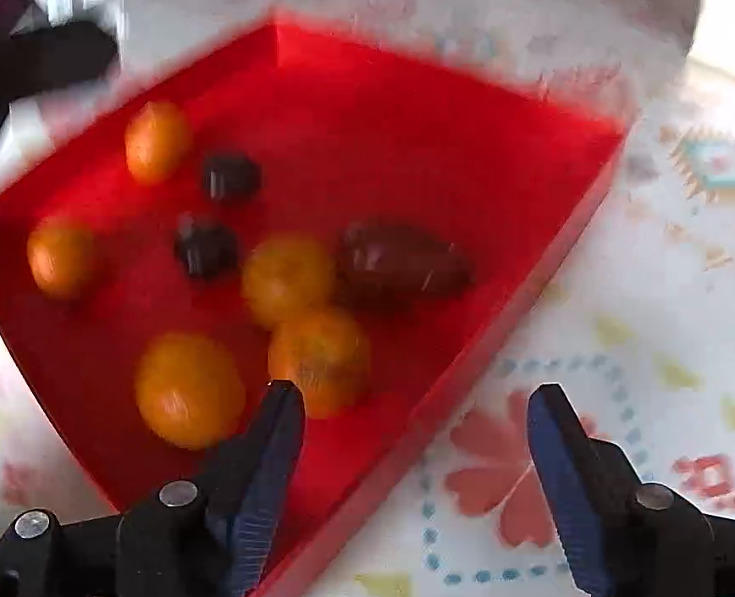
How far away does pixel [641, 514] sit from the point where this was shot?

6.8 cm.

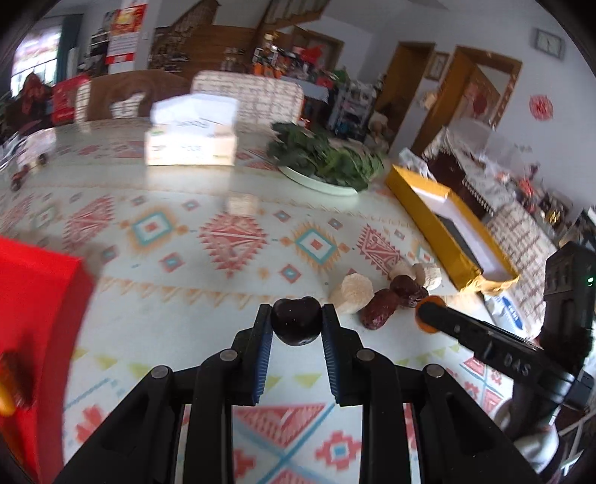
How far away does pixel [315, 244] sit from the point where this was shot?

26.5 cm.

